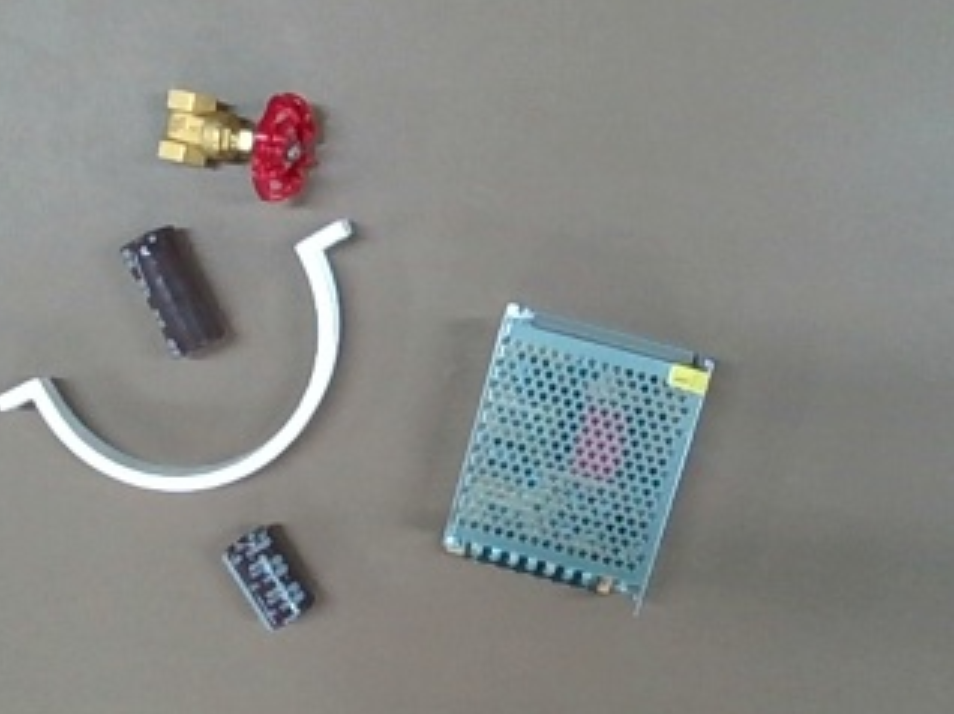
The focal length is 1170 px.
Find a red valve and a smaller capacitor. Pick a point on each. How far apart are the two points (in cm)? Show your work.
Red valve: at (286, 133), depth ≈ 53.8 cm
Smaller capacitor: at (160, 262), depth ≈ 56.6 cm
Offset across the image ≈ 8.5 cm
Depth offset = 56.6 - 53.8 = 2.8 cm
Straight-line distance = √(offset across the image² + depth offset²) = √(8.5² + 2.8²) = 8.9 cm
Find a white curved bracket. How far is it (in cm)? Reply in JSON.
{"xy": [40, 394], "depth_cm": 58.2}
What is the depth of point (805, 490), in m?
0.589
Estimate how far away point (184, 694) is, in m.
0.625
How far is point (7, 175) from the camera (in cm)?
58.8
